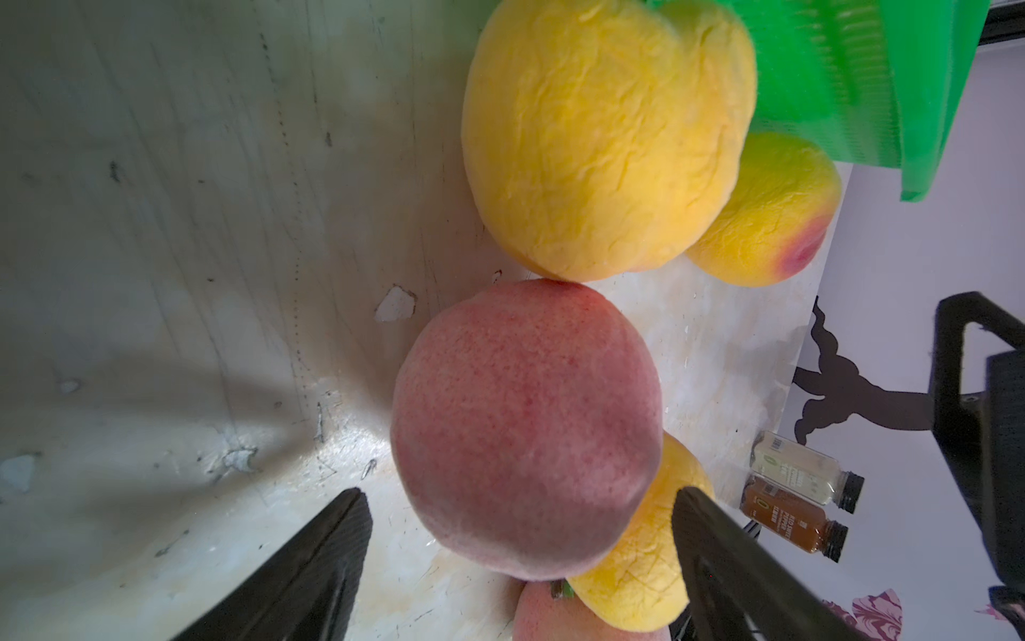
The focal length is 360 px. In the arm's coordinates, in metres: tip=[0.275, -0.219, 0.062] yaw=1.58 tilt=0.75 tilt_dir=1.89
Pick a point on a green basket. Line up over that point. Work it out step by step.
Green basket: at (834, 92)
Spot straight below the gripper: (516, 511)
Offset right in the image ≈ 0.144 m
Offset up in the image ≈ 0.114 m
Image right, in the arm's axes = (cos(yaw), sin(yaw)) = (cos(1.58), sin(1.58)) = (-0.009, 1.000)
Image up, in the arm's axes = (-sin(yaw), cos(yaw)) = (-1.000, -0.009)
Move = offset right × image right + offset up × image up = 0.144 × (-0.009, 1.000) + 0.114 × (-1.000, -0.009) = (-0.115, 0.143) m
New position = tip + move = (0.275, -0.219) + (-0.115, 0.143) = (0.160, -0.076) m
Length of the move = √((-0.115)² + 0.143²) = 0.184 m
Lined up before the move (within 0.02 m)? 0.184 ≥ 0.02, so no
